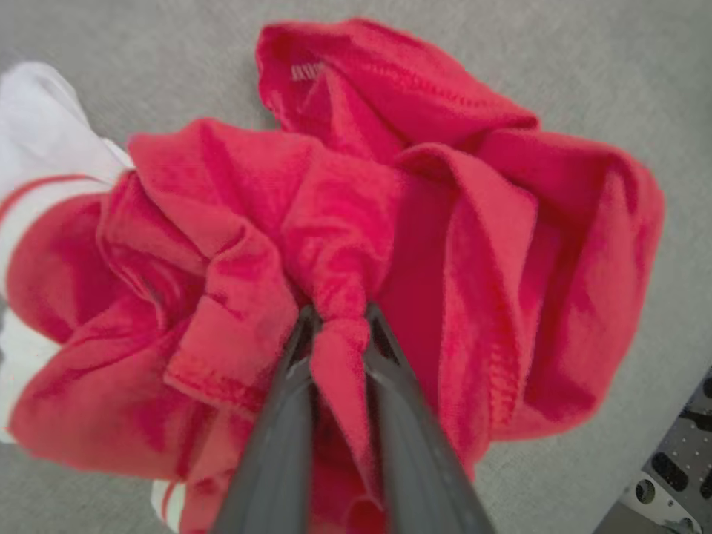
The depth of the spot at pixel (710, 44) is 20 cm.
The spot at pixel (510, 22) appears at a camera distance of 19 cm.
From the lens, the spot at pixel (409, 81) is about 13 cm away.
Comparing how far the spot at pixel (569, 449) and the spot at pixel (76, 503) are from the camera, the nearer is the spot at pixel (76, 503).
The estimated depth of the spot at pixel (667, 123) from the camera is 19 cm.
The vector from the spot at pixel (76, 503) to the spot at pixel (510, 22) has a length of 30 cm.
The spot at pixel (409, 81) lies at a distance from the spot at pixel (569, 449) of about 18 cm.
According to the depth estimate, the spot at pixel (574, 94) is 18 cm from the camera.
